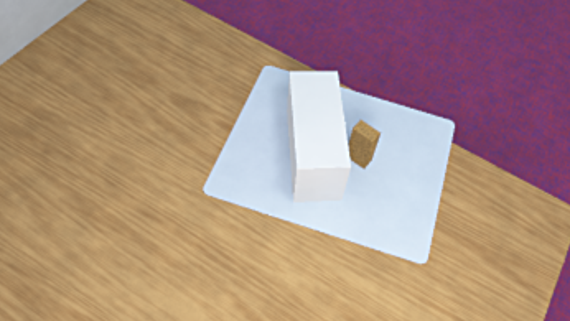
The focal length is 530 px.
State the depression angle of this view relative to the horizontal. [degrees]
60°.
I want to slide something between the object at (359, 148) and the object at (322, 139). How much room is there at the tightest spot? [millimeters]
20 mm.
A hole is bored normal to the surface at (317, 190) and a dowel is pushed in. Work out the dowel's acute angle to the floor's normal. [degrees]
90°.
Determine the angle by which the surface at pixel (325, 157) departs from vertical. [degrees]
90°.
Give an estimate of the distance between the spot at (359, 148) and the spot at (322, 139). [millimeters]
119 mm.
